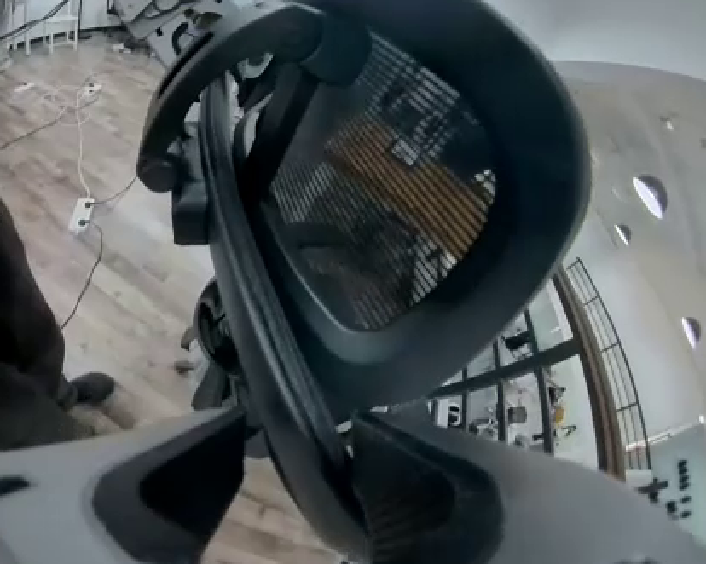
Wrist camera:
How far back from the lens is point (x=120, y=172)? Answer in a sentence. From where the picture was taken, point (x=120, y=172) is about 108.8cm away.
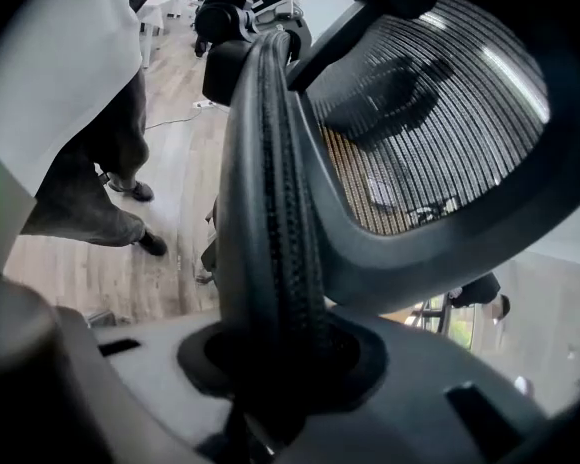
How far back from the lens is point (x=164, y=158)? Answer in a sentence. From where the picture was taken, point (x=164, y=158) is about 83.1cm away.
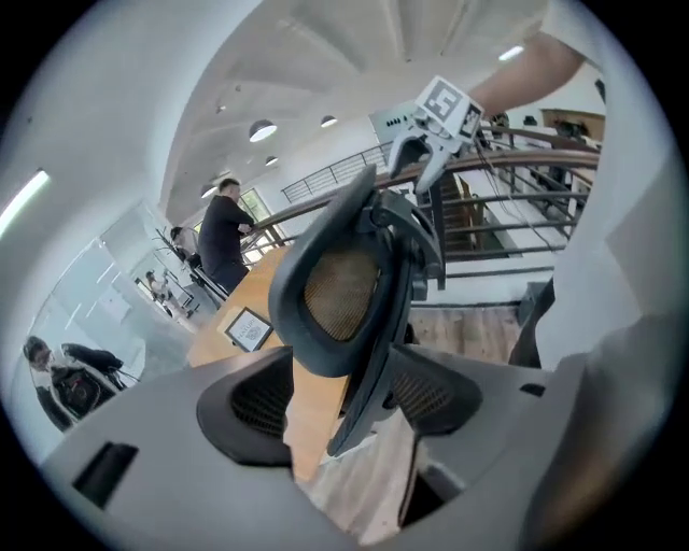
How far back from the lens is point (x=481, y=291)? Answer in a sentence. From where the picture was taken, point (x=481, y=291) is about 100.6cm away.
